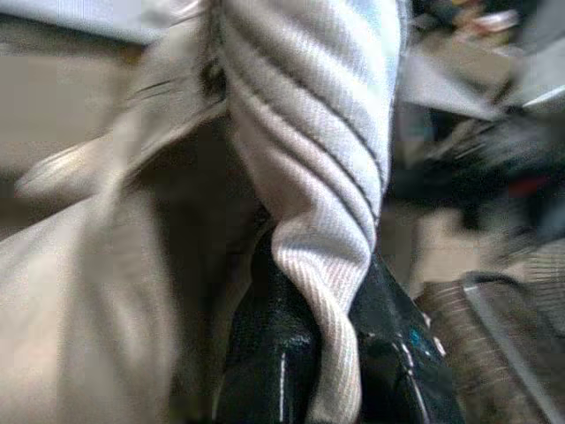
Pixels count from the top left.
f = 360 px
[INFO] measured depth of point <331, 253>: 2.4 in
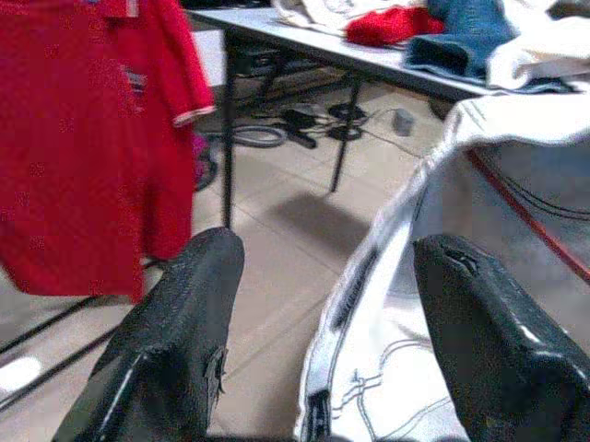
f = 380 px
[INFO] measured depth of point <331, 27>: 28.9 in
